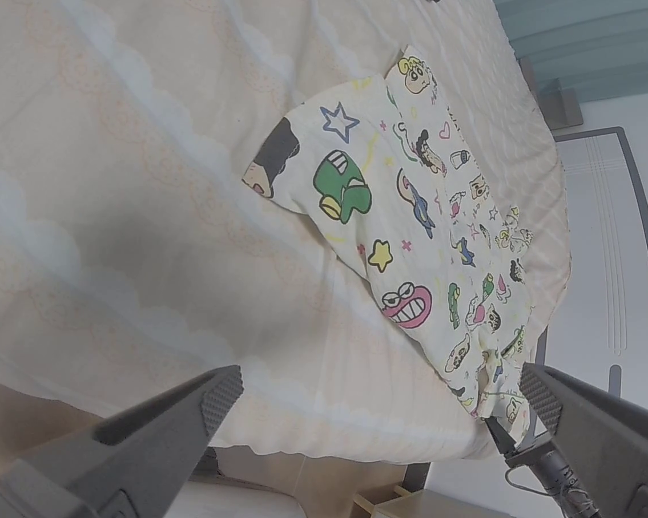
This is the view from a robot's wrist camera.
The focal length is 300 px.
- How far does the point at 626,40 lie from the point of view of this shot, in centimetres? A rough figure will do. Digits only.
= 73
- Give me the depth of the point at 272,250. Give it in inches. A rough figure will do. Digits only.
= 7
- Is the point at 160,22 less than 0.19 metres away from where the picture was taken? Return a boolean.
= true
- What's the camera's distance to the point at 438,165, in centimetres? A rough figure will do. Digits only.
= 30
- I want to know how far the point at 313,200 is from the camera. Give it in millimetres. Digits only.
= 167
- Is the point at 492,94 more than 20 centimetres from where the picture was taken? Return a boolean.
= true
